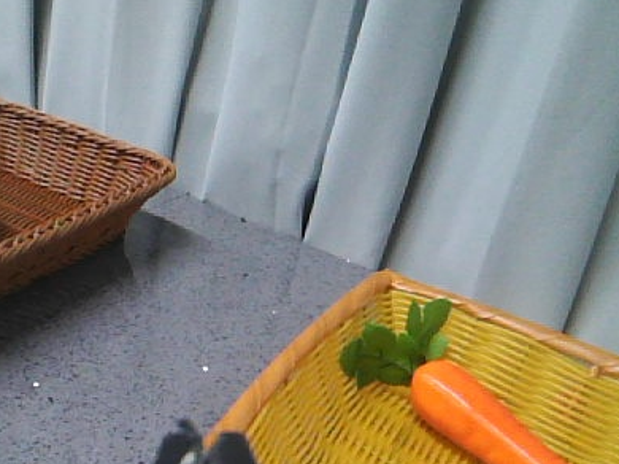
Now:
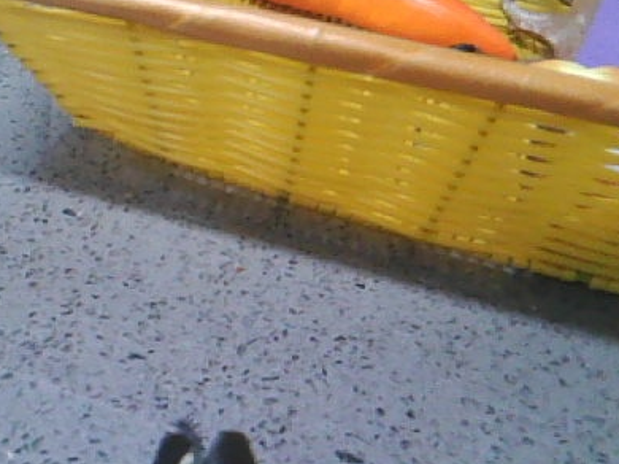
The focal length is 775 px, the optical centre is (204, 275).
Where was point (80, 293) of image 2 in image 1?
out of view
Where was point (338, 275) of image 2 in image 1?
out of view
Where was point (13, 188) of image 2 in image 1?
out of view
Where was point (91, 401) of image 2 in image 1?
out of view
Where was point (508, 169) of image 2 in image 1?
out of view
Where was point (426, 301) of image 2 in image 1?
out of view
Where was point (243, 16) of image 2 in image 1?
out of view
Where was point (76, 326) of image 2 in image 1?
out of view
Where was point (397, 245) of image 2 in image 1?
out of view
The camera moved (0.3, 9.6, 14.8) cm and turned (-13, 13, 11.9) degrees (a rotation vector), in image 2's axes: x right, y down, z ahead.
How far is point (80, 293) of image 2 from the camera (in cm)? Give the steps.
In image 1: out of view, so can't triangulate
Depth by eye ≈ 20.7 cm
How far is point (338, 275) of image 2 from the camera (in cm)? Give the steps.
In image 1: out of view, so can't triangulate
Depth by eye ≈ 22.9 cm
